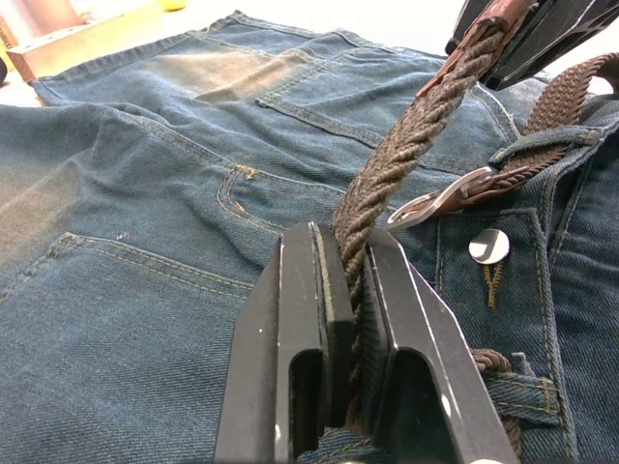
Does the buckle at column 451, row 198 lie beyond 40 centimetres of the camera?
no
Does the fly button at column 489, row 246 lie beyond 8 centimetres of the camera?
yes
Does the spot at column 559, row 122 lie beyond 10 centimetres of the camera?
yes
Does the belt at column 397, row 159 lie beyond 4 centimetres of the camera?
yes
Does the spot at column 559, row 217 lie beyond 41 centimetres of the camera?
no
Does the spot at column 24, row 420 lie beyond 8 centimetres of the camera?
yes
